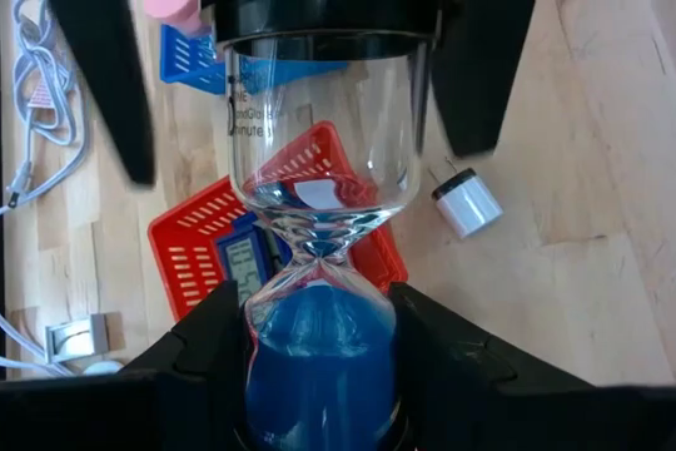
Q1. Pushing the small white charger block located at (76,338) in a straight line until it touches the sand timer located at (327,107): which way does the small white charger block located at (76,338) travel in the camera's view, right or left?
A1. right

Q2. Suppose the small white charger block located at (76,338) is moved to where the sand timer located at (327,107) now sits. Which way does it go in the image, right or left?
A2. right

